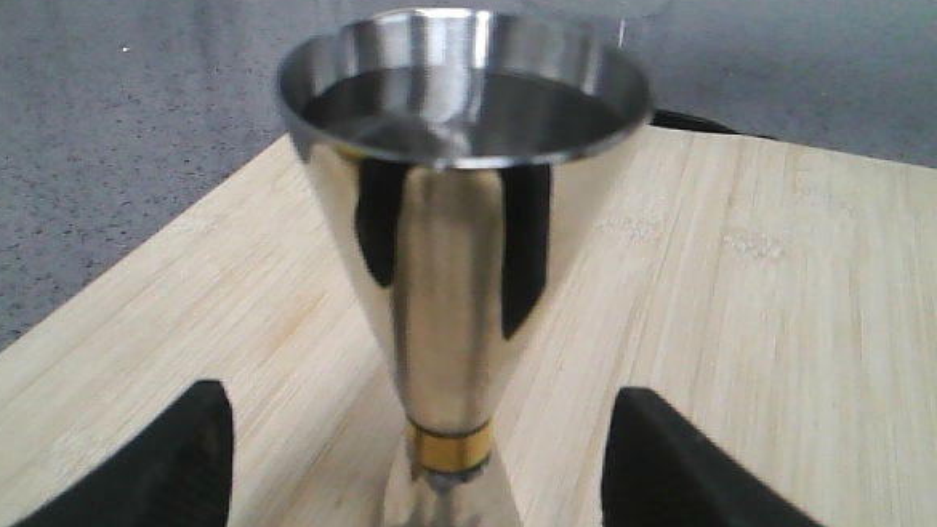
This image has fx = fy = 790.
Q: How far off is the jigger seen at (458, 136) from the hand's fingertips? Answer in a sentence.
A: Right now, the jigger seen at (458, 136) is 4.5 cm from the gripper tips.
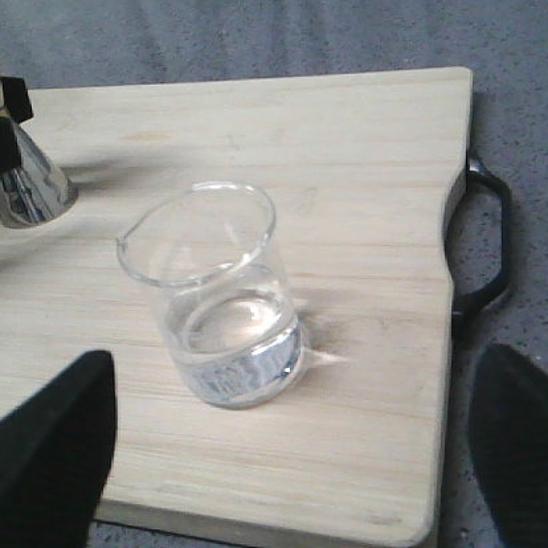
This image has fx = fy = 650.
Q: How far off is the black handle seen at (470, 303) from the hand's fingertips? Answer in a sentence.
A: Right now, the black handle seen at (470, 303) is 13.6 cm from the gripper tips.
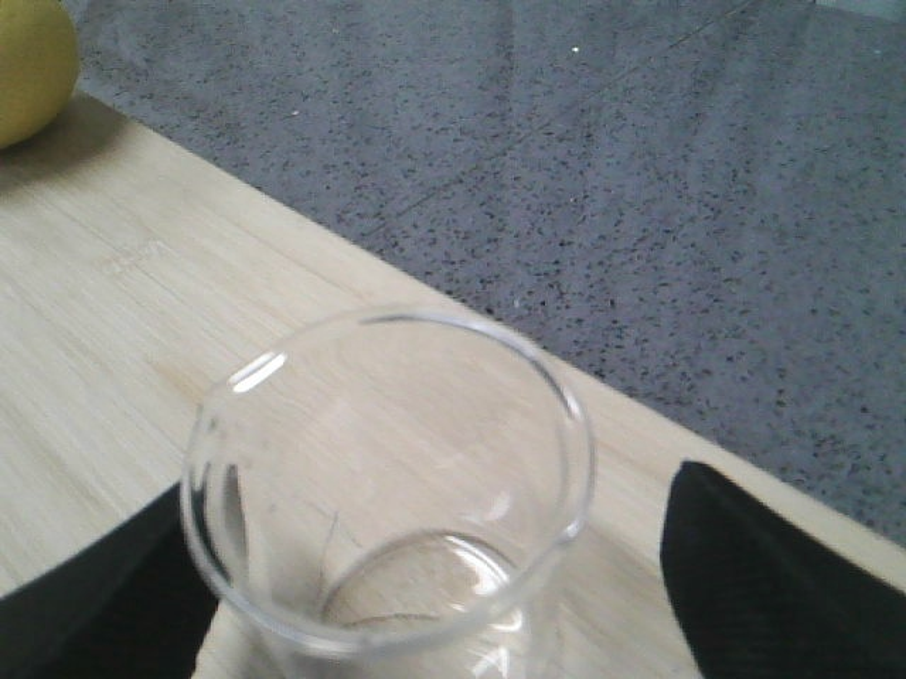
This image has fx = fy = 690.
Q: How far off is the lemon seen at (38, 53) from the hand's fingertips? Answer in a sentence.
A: Right now, the lemon seen at (38, 53) is 21.9 cm from the gripper tips.
